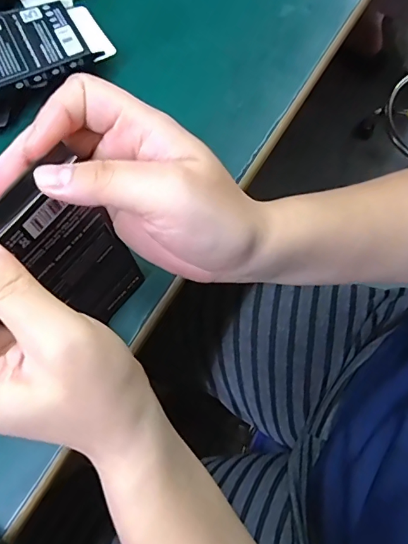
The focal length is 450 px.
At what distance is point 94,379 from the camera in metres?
0.18

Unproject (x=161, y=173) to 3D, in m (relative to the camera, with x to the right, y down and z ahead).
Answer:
(-0.018, -0.041, 0.181)

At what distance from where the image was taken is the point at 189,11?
391 millimetres

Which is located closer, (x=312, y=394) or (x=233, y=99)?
(x=233, y=99)

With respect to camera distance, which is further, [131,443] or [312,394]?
[312,394]

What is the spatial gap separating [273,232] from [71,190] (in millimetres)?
100

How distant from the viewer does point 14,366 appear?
17.7 centimetres

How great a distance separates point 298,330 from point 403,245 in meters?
0.21

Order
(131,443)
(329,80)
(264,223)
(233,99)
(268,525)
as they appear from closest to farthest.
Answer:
(131,443)
(264,223)
(233,99)
(268,525)
(329,80)

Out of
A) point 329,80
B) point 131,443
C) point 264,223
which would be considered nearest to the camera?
point 131,443

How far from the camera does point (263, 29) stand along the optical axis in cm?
37.7

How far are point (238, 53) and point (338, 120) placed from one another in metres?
0.83

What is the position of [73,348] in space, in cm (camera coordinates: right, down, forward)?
(-4.9, 2.8, 16.9)

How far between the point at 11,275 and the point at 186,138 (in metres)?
0.09

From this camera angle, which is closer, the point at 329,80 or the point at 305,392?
the point at 305,392

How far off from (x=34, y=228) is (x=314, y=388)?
1.183 feet

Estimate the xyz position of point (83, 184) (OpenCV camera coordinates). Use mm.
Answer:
(-49, -36, 181)

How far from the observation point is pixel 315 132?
111.7 cm

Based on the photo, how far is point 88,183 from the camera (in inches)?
7.11

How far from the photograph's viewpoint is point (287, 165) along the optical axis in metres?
1.12

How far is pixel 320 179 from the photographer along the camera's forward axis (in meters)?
1.11

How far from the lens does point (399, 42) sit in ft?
3.61

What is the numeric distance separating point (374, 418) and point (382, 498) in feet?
0.15
